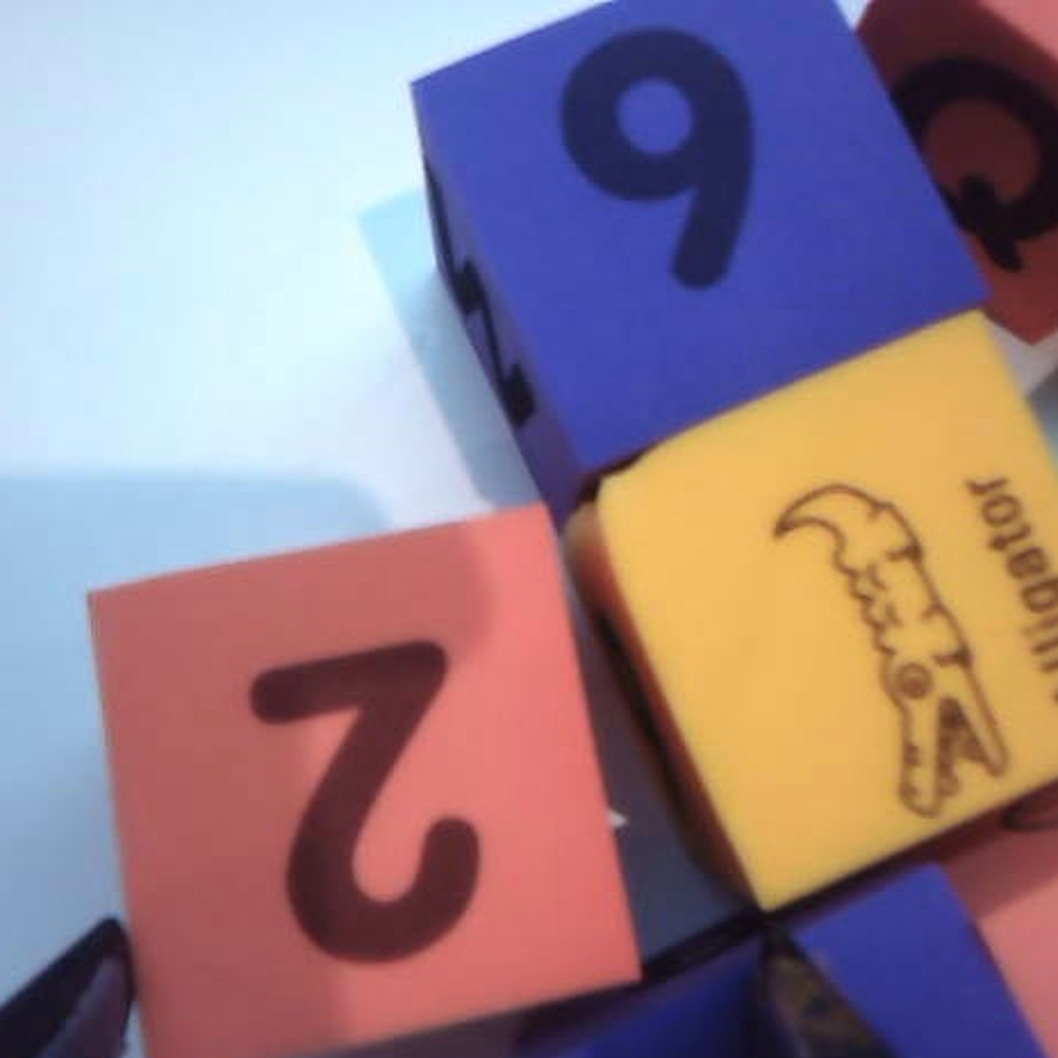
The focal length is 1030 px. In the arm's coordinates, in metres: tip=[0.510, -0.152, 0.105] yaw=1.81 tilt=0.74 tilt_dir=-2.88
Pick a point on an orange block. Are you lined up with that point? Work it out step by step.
Orange block: pixel (372, 854)
Spot straight below the gripper: (449, 946)
Error right in the image: about -0.008 m
Error up in the image: about 0.008 m
Image right, in the arm's axes = (cos(yaw), sin(yaw)) = (cos(1.81), sin(1.81)) = (-0.237, 0.972)
Image up, in the arm's axes = (-sin(yaw), cos(yaw)) = (-0.972, -0.237)
Move = error right * image right + error up * image up = -0.008 * (-0.237, 0.972) + 0.008 * (-0.972, -0.237) = (-0.006, -0.010) m
New position = tip + move = (0.510, -0.152) + (-0.006, -0.010) = (0.504, -0.162) m
Distance to move = sqrt((-0.006)^2 + (-0.010)^2) = 0.012 m
Lined up (within 0.02 m)? 0.012 < 0.02, so yes
